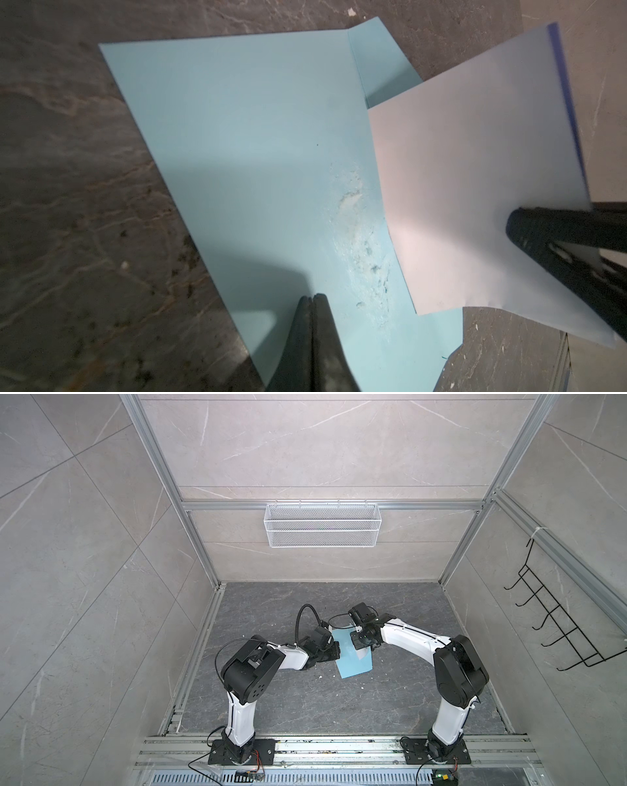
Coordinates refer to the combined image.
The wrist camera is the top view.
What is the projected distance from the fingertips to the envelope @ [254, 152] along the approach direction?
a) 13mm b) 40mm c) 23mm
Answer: c
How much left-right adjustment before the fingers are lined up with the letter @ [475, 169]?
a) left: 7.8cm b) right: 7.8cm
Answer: b
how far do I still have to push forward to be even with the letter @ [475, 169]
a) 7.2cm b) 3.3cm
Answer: b
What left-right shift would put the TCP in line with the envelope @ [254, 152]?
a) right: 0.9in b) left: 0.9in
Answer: b
